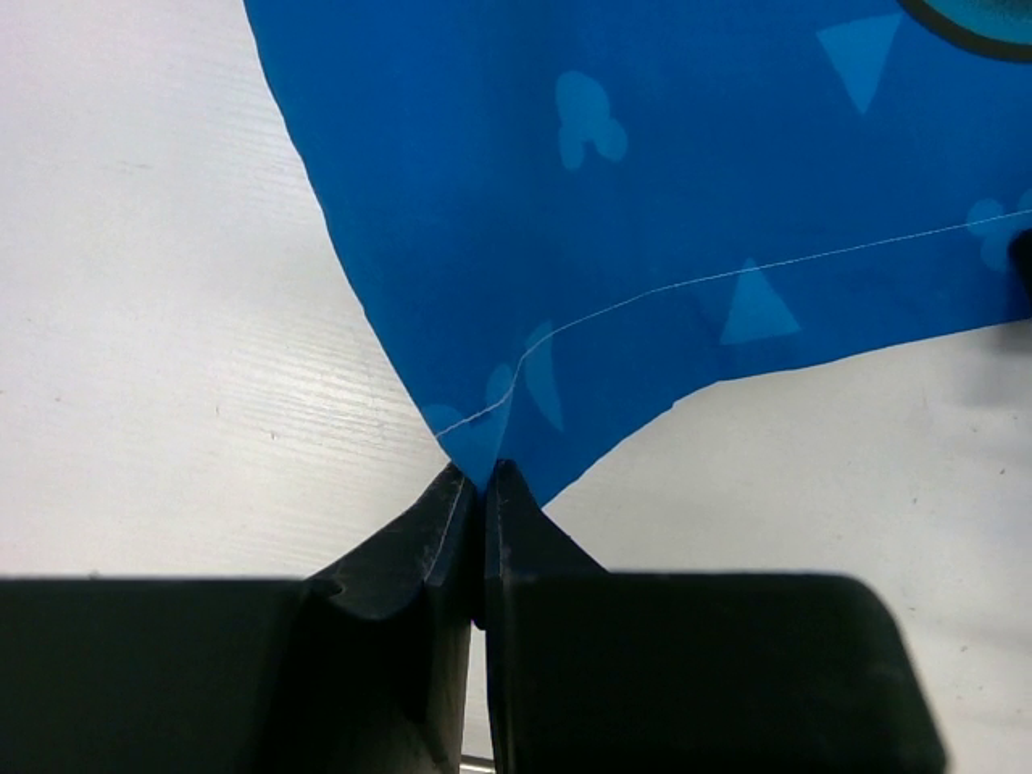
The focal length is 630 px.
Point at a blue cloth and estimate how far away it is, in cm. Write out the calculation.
Pixel: (603, 208)
Edges: (336, 249), (1005, 249)
Apparent span = 1005 − 336 = 669 px
Actual span ≈ 26.3 cm
Distance from the camera = focal length × actual span / apparent span = 630 × 26.3 / 669 = 24.8 cm
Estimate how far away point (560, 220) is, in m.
0.231
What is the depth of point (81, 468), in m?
0.261
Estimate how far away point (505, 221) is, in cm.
22.6
